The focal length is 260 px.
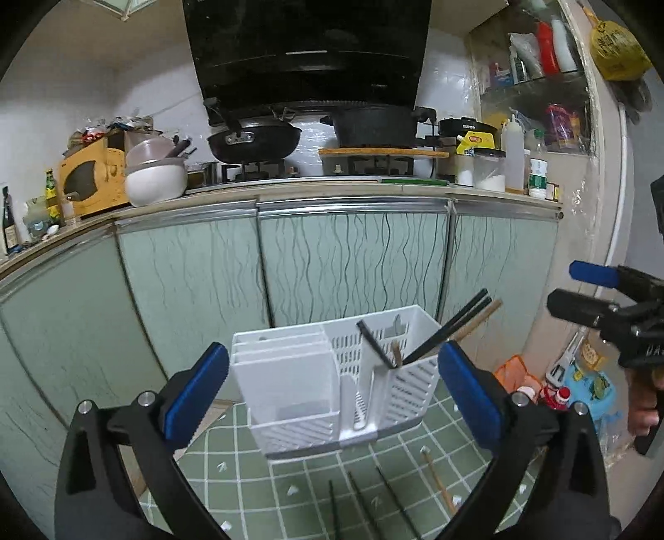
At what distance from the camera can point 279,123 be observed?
667mm

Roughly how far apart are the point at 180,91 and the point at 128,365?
120.9 centimetres

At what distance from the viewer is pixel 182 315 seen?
0.634m

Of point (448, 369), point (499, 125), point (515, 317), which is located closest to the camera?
point (448, 369)

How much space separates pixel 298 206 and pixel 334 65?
672 mm

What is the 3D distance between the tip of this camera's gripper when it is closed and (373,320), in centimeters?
20.0

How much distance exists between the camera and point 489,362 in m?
0.739

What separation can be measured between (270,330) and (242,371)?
0.063 metres

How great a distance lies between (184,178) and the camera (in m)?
0.581

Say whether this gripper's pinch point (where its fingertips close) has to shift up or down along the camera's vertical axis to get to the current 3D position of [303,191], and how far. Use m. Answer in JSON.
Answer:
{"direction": "up", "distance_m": 0.218}

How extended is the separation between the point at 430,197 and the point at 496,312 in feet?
1.364

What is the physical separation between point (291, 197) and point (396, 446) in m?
0.512

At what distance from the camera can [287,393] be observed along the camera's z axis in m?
0.254

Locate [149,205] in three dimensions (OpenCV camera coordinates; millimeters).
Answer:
(-468, -179, 516)

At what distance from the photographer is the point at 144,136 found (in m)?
0.699

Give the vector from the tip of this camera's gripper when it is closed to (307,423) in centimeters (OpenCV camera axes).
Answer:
(-2.7, 13.2, 12.3)

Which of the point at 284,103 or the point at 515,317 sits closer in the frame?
the point at 515,317

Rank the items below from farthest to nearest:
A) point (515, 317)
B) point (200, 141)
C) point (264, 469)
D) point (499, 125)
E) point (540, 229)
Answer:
1. point (200, 141)
2. point (499, 125)
3. point (515, 317)
4. point (540, 229)
5. point (264, 469)

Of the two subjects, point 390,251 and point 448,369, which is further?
point 390,251

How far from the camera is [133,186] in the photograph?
479 mm

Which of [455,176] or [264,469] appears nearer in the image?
[264,469]

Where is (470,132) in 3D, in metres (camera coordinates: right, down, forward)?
(0.499, -0.512, 0.713)

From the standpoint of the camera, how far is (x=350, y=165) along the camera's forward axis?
804 millimetres

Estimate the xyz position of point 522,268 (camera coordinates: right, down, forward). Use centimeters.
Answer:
(56.7, -2.0, 60.4)

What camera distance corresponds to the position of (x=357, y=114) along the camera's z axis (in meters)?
0.672

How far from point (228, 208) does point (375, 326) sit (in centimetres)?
41.8

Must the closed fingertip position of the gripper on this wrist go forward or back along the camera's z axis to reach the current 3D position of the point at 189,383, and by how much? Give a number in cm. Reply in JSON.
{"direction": "back", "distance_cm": 5.5}
